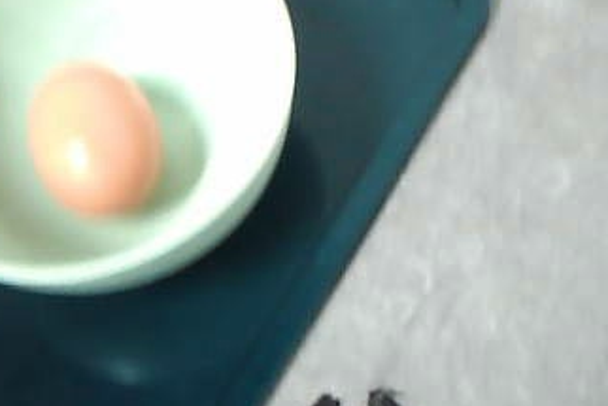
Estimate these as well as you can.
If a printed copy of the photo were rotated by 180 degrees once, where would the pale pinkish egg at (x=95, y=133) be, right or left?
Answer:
right
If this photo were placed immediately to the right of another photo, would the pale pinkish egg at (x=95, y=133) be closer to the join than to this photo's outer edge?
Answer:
yes
